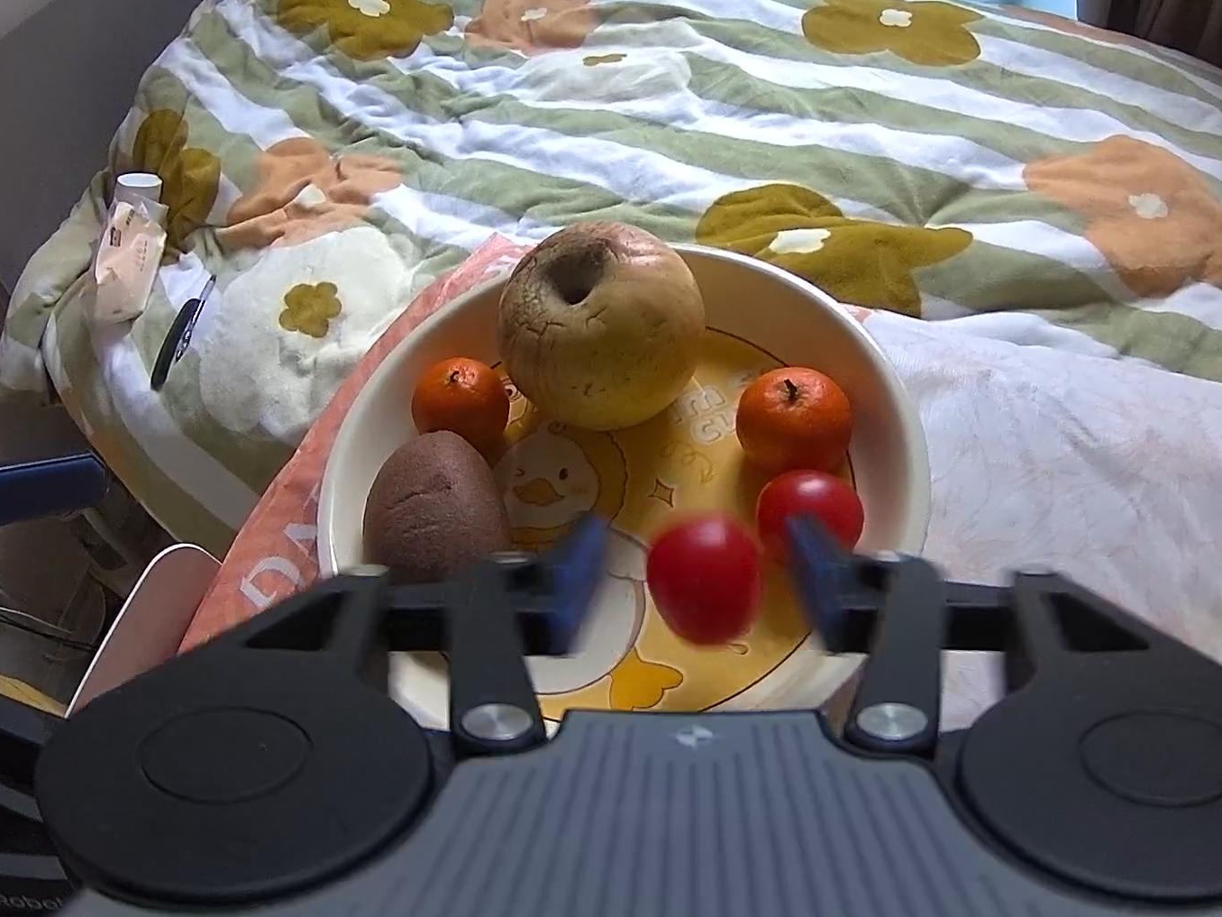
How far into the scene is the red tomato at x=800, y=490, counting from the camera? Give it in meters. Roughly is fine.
Around 0.20 m.
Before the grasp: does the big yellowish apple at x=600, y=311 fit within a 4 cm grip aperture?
No.
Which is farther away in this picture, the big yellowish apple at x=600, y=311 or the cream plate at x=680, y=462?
The cream plate.
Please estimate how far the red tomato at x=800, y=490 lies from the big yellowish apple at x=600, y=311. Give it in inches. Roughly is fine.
Around 3 in.
